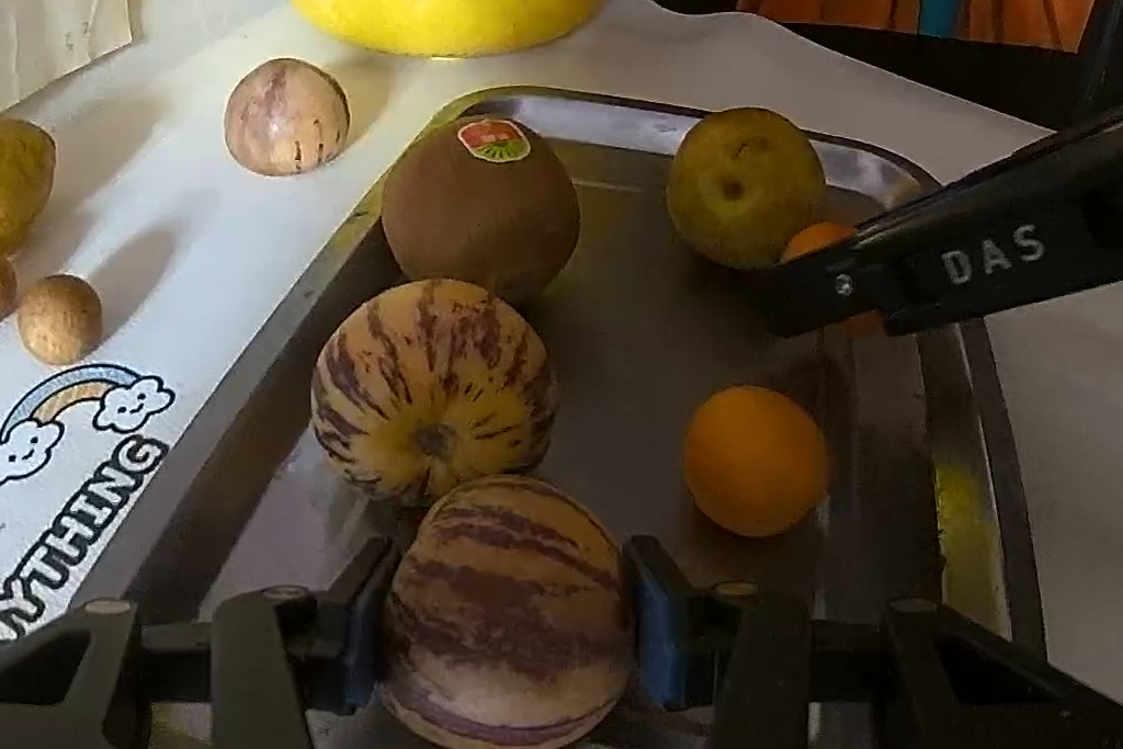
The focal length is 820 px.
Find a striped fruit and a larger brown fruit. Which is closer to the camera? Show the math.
Striped fruit: pixel (432, 384), depth ≈ 16.0 cm
Larger brown fruit: pixel (480, 205), depth ≈ 21.7 cm
Comparison: 16.0 < 21.7
Closer to the camera: striped fruit
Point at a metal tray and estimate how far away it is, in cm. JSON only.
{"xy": [645, 329], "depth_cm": 24.2}
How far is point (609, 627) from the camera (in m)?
0.120
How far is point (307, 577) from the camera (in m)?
0.173
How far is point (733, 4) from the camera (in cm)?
72.0
